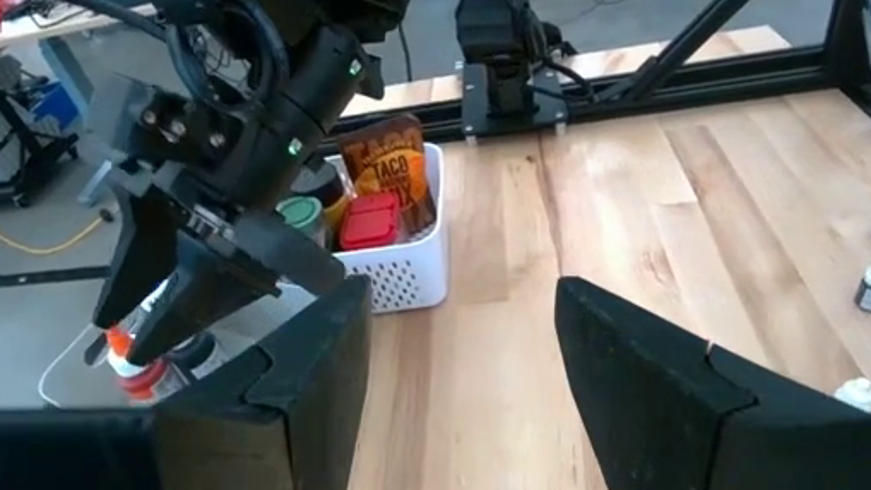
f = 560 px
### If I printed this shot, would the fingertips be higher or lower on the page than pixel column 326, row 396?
The fingertips are higher in the shot.

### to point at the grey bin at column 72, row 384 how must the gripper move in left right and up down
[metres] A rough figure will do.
Slide 0.27 m left and 0.21 m down.

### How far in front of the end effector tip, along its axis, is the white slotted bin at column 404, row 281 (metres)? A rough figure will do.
Approx. 0.32 m.

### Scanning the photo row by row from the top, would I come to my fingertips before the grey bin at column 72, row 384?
Yes.

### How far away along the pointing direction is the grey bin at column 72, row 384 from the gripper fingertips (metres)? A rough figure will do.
About 0.25 m, forward only.

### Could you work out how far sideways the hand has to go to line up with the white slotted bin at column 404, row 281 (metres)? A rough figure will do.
Estimate: 0.02 m left.

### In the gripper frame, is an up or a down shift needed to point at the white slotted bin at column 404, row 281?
It's down in the gripper's frame.

